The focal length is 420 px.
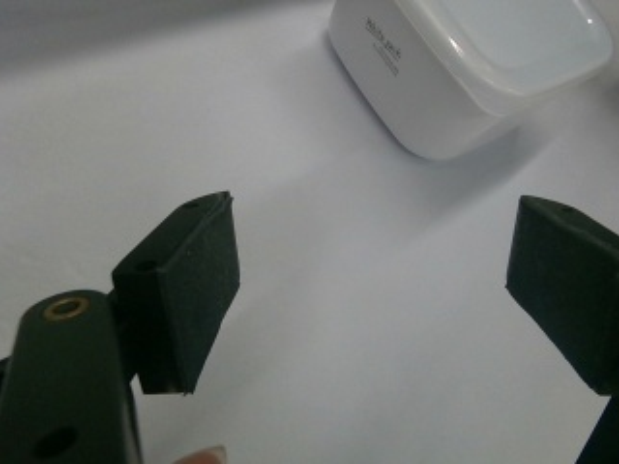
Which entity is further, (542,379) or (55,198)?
(542,379)

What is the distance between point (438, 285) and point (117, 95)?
16.1 centimetres

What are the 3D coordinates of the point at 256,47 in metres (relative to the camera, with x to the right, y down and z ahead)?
(-0.026, -0.093, 0.213)

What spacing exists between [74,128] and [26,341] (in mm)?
127

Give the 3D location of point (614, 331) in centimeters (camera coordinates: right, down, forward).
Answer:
(5.6, 1.8, 7.2)

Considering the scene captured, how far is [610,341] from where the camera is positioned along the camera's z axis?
0.239ft

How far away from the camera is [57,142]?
16.4 cm

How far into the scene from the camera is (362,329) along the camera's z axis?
0.557 feet

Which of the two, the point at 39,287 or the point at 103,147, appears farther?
the point at 103,147

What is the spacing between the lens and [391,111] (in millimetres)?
203

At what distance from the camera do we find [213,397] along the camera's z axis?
0.14 meters

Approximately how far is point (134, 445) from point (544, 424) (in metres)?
0.19

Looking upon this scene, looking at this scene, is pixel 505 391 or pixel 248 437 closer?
pixel 248 437

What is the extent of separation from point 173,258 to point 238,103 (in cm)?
13.7

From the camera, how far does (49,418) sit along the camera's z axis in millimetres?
51

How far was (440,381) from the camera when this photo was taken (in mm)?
171

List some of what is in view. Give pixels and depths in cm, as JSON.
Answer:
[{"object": "container", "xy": [469, 66], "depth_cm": 15.7}]

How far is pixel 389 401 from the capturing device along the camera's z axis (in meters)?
0.16
